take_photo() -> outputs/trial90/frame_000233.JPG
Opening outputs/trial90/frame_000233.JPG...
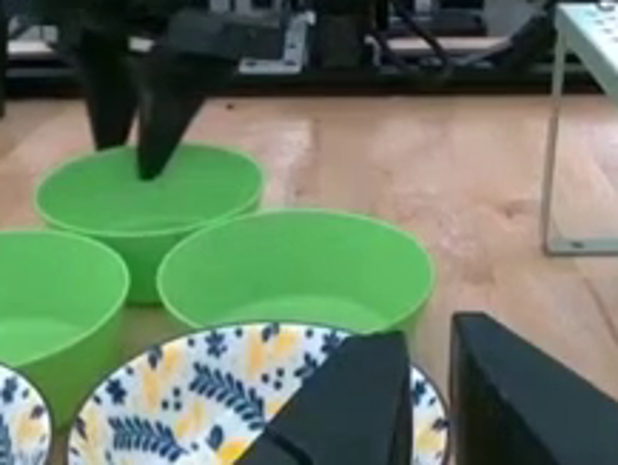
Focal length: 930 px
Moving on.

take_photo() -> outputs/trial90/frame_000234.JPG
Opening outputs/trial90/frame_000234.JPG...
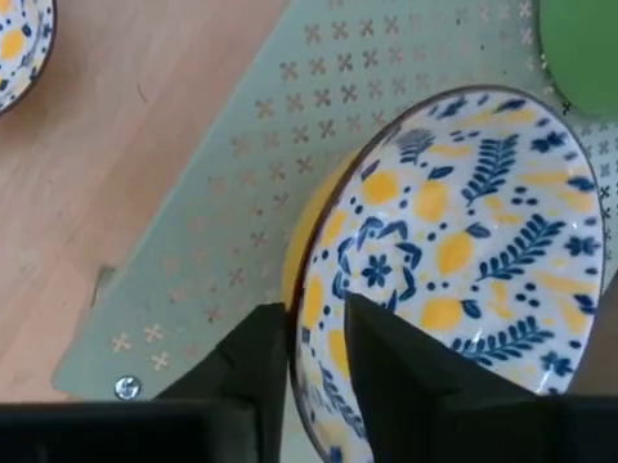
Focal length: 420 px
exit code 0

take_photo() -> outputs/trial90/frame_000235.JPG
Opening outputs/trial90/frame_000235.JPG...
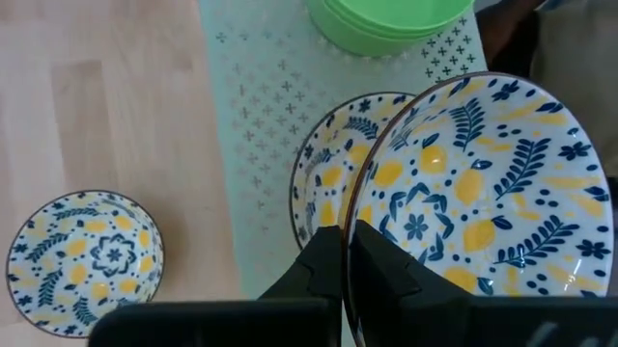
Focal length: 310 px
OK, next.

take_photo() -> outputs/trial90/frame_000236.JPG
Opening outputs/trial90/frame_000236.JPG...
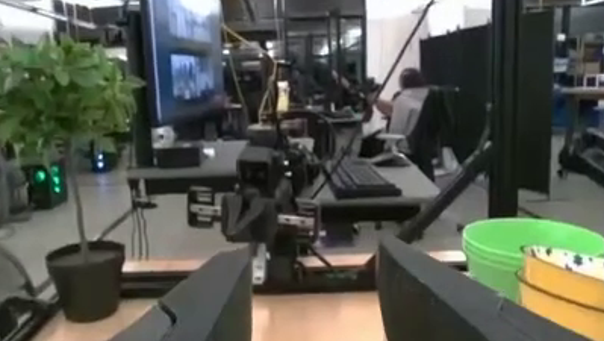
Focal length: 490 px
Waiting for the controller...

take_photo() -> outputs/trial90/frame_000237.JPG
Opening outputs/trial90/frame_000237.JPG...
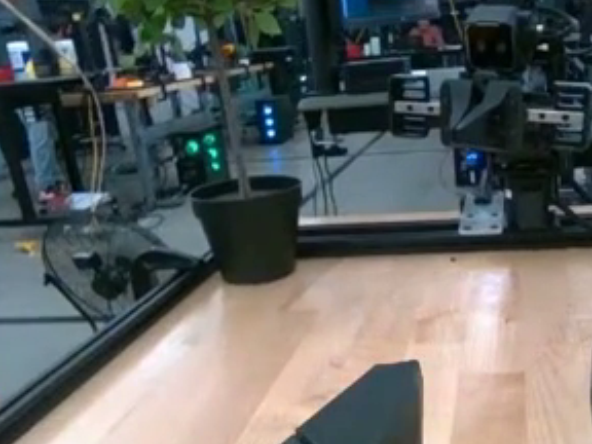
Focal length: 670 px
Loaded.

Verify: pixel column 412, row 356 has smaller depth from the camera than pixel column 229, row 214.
yep
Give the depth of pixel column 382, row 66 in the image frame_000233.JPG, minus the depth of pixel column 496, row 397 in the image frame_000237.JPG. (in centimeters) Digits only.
33.3
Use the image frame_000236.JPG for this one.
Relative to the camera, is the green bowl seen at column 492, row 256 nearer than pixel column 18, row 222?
yep
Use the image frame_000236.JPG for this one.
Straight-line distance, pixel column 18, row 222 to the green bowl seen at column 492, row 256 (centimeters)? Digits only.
489.8
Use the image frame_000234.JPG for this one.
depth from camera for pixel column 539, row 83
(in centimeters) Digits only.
19.7
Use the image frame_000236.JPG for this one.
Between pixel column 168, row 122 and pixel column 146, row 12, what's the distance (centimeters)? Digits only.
26.9
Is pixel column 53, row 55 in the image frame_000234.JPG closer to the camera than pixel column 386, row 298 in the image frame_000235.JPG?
nope
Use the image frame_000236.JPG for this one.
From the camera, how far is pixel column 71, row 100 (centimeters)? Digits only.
65.9
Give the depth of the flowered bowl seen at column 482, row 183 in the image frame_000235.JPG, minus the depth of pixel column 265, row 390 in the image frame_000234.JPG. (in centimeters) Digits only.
8.2
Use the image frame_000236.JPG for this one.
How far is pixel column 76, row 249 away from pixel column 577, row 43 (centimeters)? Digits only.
588.3
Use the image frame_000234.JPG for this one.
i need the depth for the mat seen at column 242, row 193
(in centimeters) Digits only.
15.4
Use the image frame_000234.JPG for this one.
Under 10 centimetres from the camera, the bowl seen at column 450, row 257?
nope
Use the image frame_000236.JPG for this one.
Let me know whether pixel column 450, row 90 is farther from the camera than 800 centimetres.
nope
